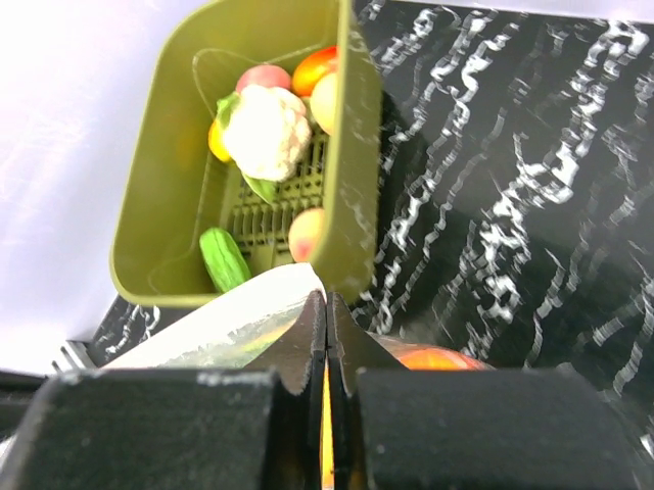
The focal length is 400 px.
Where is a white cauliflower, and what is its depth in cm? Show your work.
Pixel: (267, 137)
Opposite edges: (248, 176), (287, 90)
Span in pixels = sqrt((287 - 248)**2 + (176 - 90)**2) = 94 px
Real span ~ 11.7 cm
Distance = focal length * real span / span in pixels = 400 * 11.7 / 94 = 49.8 cm
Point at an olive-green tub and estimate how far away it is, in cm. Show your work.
Pixel: (182, 193)
Opposite edges: (136, 149), (377, 157)
Span in pixels = sqrt((377 - 136)**2 + (157 - 149)**2) = 241 px
Real span ~ 28.9 cm
Distance = focal length * real span / span in pixels = 400 * 28.9 / 241 = 48.0 cm
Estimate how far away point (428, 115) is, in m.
0.504
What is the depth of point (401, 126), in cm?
51.8
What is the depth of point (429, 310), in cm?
43.2
